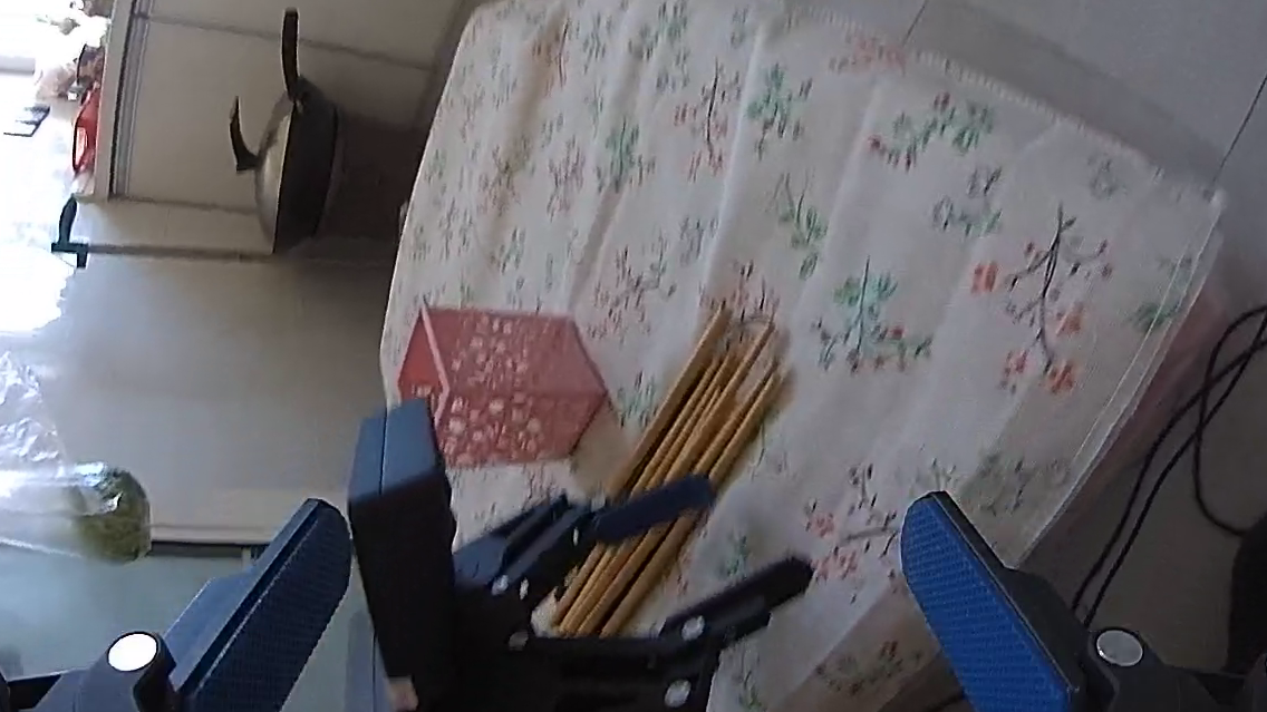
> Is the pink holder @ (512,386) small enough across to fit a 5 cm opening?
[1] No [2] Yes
1
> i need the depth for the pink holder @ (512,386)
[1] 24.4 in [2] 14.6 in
2
